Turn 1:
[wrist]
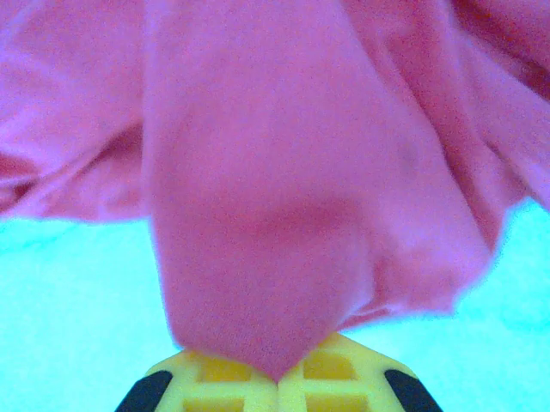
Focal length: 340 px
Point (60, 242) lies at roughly 229 mm from the camera.
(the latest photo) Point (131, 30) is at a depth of 159 mm.
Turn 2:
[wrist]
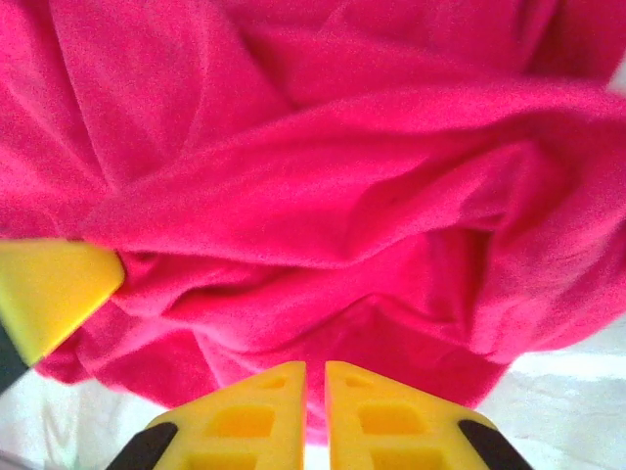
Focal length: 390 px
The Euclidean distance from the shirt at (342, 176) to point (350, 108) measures 23 mm.
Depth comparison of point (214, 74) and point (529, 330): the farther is point (214, 74).
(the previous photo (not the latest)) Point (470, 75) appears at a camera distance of 141 mm.
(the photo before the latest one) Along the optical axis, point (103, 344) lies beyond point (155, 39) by 82 mm.
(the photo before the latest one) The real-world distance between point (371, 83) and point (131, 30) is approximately 114 mm.
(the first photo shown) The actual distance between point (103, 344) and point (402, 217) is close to 218 mm.
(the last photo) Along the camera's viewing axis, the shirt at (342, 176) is 131 mm out.
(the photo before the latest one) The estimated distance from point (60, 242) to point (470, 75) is 257 mm.
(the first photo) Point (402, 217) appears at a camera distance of 137 mm.
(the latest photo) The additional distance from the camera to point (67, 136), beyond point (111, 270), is 147 mm.
